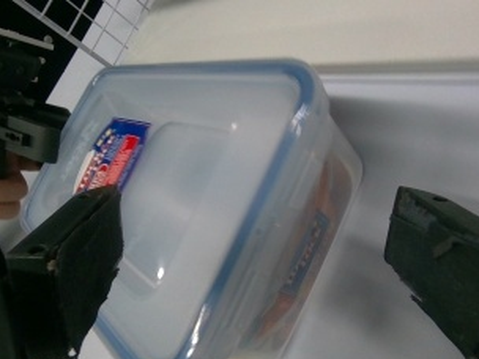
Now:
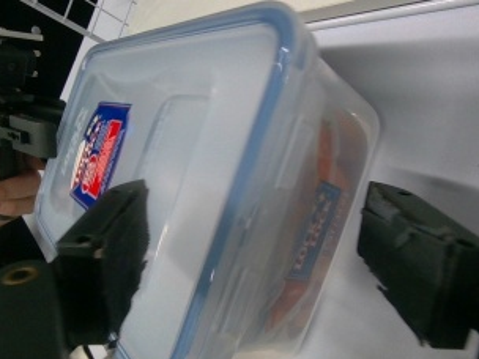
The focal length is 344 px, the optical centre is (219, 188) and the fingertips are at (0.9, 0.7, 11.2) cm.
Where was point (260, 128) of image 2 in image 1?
[279, 160]
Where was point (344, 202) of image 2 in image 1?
[330, 231]
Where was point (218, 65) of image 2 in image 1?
[239, 102]
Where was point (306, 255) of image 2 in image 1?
[296, 273]
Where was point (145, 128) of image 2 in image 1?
[162, 146]
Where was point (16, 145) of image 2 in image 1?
[11, 146]
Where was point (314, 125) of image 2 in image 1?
[321, 160]
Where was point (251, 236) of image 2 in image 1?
[264, 245]
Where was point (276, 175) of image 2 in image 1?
[290, 197]
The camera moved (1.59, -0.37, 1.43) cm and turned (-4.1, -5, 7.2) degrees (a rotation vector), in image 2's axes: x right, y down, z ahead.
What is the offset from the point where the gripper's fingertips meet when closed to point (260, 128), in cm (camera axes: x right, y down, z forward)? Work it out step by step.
Same point in image 1: (279, 160)
Lens distortion: small
With the camera's turn undone = (279, 160) rotated by (4.1, 5, -7.2) degrees = (305, 125)
Shift in x = 305 - 260 = 45 px
Pixels from centre = 305 - 219 = 86 px
Depth = (focal length · move right - pixels from centre · move ahead) / shift = (344 · 1.59 - 86 · 1.43) / 45 = (546.96 - 122.98) / 45 = 423.98 / 45 = 9.4 cm
Right of the camera = (x - centre x) · depth / focal length = (260 - 219) · 9.4 / 344 = 1.1 cm
Down from the camera = (y - centre y) · depth / focal length = (128 - 188) · 9.4 / 344 = -1.6 cm
From the fingertips = (right, down, depth) - fingertips = (1.1, -1.6, 9.4) - (0.9, 0.7, 11.2) = (0.2, -2.3, -1.8) cm
Would closing now pinch that exact spot? no
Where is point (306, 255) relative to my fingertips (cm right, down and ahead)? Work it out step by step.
Same point in image 1: (296, 273)
Lens distortion: small
With the camera's turn undone = (296, 273) rotated by (4.1, 5, -7.2) degrees = (336, 237)
Shift in x = 336 - 306 = 30 px
Pixels from centre = 336 - 219 = 117 px
Depth = (focal length · move right - pixels from centre · move ahead) / shift = (344 · 1.59 - 117 · 1.43) / 30 = (546.96 - 167.31) / 30 = 379.65 / 30 = 12.7 cm
Right of the camera = (x - centre x) · depth / focal length = (306 - 219) · 12.7 / 344 = 3.2 cm
Down from the camera = (y - centre y) · depth / focal length = (255 - 188) · 12.7 / 344 = 2.5 cm
From the fingertips = (right, down, depth) - fingertips = (3.2, 2.5, 12.7) - (0.9, 0.7, 11.2) = (2.3, 1.8, 1.5) cm
Would closing now pinch that exact spot? no
